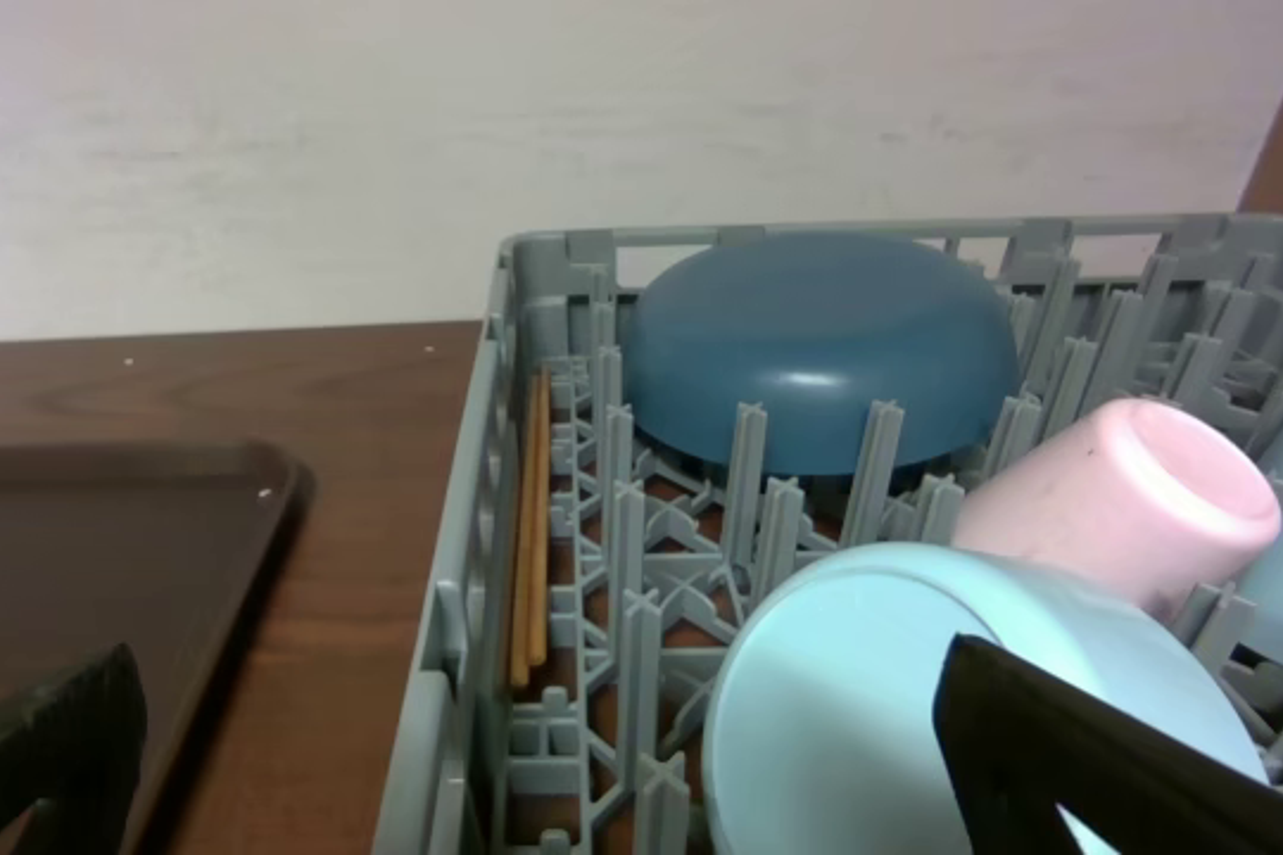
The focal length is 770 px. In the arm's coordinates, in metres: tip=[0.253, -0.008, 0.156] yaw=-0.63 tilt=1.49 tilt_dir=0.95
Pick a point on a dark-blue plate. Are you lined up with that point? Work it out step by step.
Dark-blue plate: pixel (813, 357)
Where the gripper would land, going straight down: below the image
Offset right in the image ≈ 0.110 m
Offset up in the image ≈ 0.238 m
Image right, in the arm's axes = (cos(yaw), sin(yaw)) = (cos(-0.63), sin(-0.63)) = (0.808, -0.589)
Image up, in the arm's axes = (-sin(yaw), cos(yaw)) = (0.589, 0.808)
Move = offset right × image right + offset up × image up = 0.110 × (0.808, -0.589) + 0.238 × (0.589, 0.808) = (0.229, 0.128) m
Target = tip + move = (0.253, -0.008) + (0.229, 0.128) = (0.482, 0.120) m
Distance to move = √(0.229² + 0.128²) = 0.262 m
Lined up (within 0.02 m)? 0.262 ≥ 0.02, so no
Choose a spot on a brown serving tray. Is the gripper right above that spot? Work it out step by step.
Brown serving tray: pixel (5, 571)
Where the gripper would land, going straight down: below the image
Offset right in the image ≈ -0.272 m
Offset up in the image ≈ 0.220 m
Image right, in the arm's axes = (cos(yaw), sin(yaw)) = (cos(-0.63), sin(-0.63)) = (0.808, -0.589)
Image up, in the arm's axes = (-sin(yaw), cos(yaw)) = (0.589, 0.808)
Move = offset right × image right + offset up × image up = -0.272 × (0.808, -0.589) + 0.220 × (0.589, 0.808) = (-0.090, 0.338) m
Target = tip + move = (0.253, -0.008) + (-0.090, 0.338) = (0.163, 0.330) m
Distance to move = √((-0.090)² + 0.338²) = 0.350 m
Lined up (within 0.02 m)? 0.350 ≥ 0.02, so no
